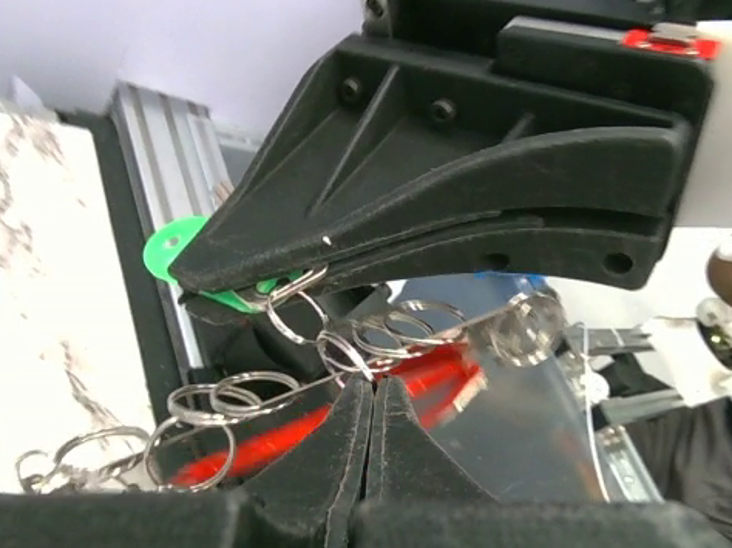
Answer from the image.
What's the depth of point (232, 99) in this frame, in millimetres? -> Roughly 648 millimetres from the viewpoint.
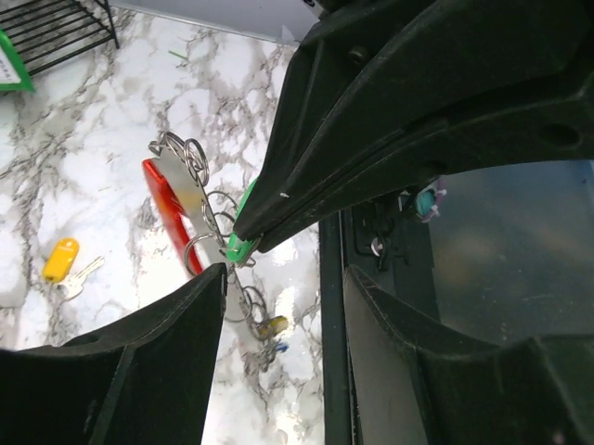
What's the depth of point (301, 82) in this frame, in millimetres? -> Roughly 142 millimetres from the viewpoint.
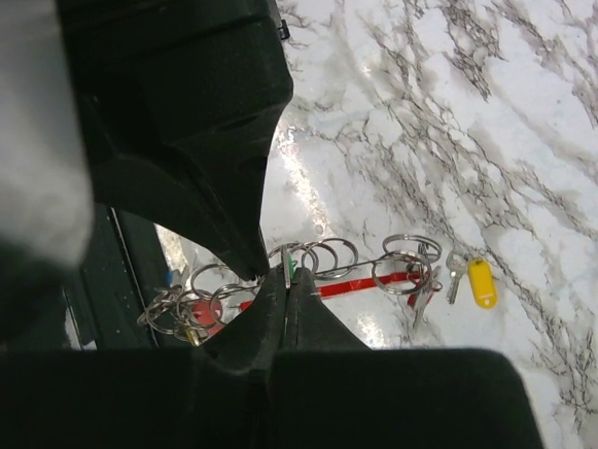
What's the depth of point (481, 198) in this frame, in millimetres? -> Roughly 411 millimetres from the viewpoint.
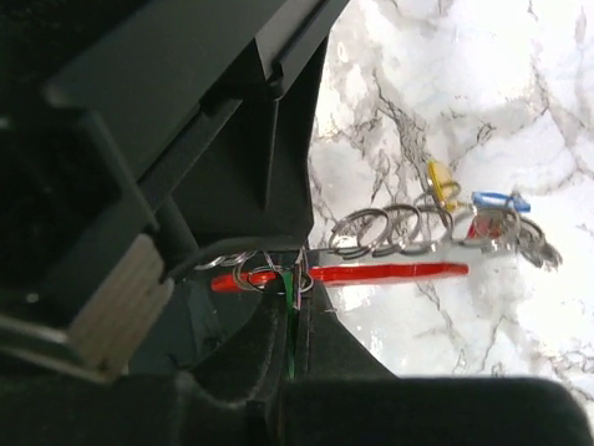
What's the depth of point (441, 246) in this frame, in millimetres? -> Roughly 308 millimetres from the viewpoint.
